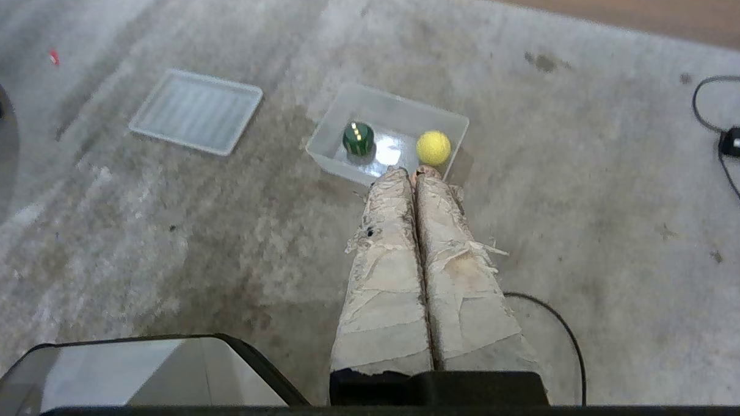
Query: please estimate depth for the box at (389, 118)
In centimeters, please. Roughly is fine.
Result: It's about 83 centimeters away.
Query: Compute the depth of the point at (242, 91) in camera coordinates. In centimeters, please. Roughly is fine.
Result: Somewhere near 91 centimeters.
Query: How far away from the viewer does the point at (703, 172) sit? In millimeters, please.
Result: Maybe 710 millimeters.
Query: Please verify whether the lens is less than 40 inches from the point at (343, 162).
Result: Yes
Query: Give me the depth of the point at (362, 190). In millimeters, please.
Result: 779 millimeters, roughly.
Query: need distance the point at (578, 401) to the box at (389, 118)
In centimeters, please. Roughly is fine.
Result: Close to 61 centimeters.
